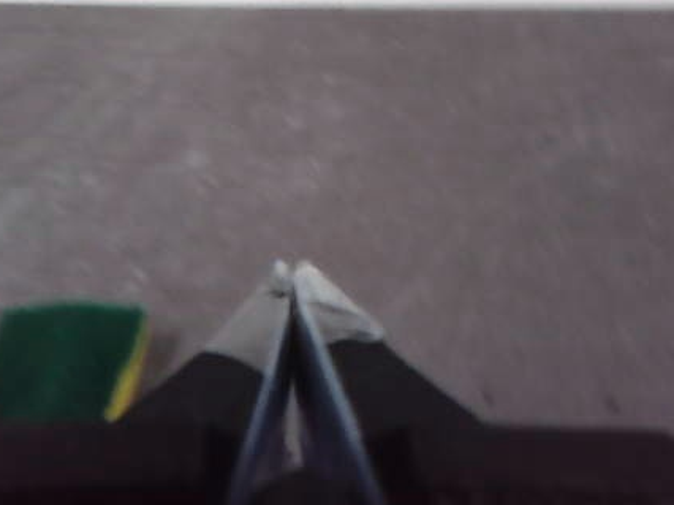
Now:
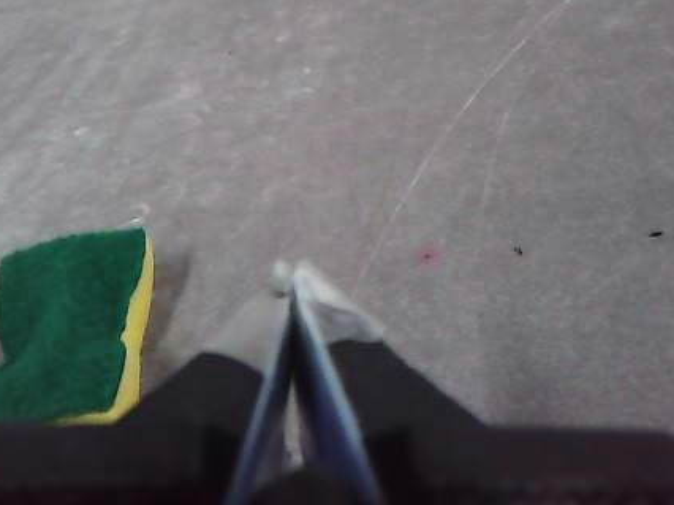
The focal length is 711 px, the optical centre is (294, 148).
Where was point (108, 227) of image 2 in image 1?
[106, 294]
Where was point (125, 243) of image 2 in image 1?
[123, 320]
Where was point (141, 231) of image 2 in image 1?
[138, 309]
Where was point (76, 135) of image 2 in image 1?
[84, 182]
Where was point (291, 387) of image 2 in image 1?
on the gripper
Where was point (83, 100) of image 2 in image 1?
[94, 145]
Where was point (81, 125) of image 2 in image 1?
[90, 173]
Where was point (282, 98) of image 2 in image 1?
[287, 188]
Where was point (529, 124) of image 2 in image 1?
[515, 269]
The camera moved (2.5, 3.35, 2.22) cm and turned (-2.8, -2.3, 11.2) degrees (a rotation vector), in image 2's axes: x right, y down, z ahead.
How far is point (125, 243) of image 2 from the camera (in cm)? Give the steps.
Same point in image 1: (123, 320)
Lens distortion: small
Without the rotation = (123, 320) rotated by (2.8, 2.3, -11.2) degrees = (187, 309)
Disparity in y = 309 - 243 = 66 px
Pixels from centre = 309 - 148 = 161 px
Depth = (focal length · move down - pixels from centre · move ahead) / disparity = (711 · 3.35 - 161 · 2.22) / 66 = (2381.85 - 357.42) / 66 = 2024.43 / 66 = 30.7 cm
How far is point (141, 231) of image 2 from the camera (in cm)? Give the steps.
Same point in image 1: (138, 309)
Lens distortion: small
Without the rotation = (138, 309) rotated by (2.8, 2.3, -11.2) degrees = (199, 296)
Disparity in y = 296 - 231 = 65 px
Pixels from centre = 296 - 148 = 148 px
Depth = (focal length · move down - pixels from centre · move ahead) / disparity = (711 · 3.35 - 148 · 2.22) / 65 = (2381.85 - 328.56) / 65 = 2053.29 / 65 = 31.6 cm
